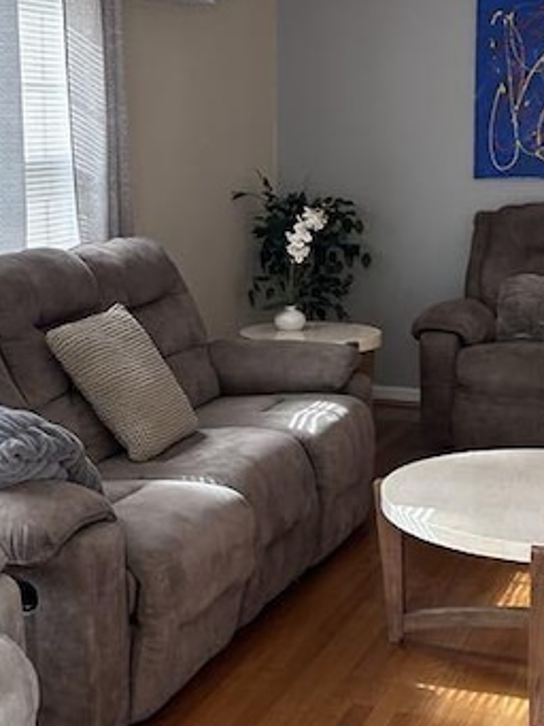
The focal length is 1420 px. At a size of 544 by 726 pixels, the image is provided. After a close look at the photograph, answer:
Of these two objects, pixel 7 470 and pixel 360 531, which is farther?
pixel 360 531

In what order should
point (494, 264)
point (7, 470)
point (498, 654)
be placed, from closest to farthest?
1. point (7, 470)
2. point (498, 654)
3. point (494, 264)

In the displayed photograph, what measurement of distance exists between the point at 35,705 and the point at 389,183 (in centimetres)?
449

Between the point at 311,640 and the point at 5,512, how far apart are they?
1.21m

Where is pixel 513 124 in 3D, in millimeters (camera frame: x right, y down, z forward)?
(1083, -1078, 6420)

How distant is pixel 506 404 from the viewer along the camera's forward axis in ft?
18.4

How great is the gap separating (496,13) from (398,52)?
1.59ft

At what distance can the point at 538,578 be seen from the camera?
10.7 ft

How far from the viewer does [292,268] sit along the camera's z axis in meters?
6.31

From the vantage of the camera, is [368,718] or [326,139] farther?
[326,139]

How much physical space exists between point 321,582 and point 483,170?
2.79 meters

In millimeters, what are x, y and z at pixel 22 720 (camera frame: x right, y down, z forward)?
(-440, 629, 2506)

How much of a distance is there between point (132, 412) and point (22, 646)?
138cm

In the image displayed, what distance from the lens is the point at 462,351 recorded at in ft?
18.7

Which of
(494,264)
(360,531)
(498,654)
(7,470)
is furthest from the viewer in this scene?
(494,264)

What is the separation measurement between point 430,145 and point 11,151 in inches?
108

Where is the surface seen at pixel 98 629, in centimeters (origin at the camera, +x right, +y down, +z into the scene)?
(-37, 57, 306)

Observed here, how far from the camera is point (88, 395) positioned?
4.01 meters

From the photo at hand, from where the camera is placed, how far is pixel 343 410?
4.44 m

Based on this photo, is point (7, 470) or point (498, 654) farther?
point (498, 654)

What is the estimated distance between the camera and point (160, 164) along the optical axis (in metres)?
5.63

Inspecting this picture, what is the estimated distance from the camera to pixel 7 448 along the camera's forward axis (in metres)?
2.99

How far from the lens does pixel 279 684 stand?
3.58 metres
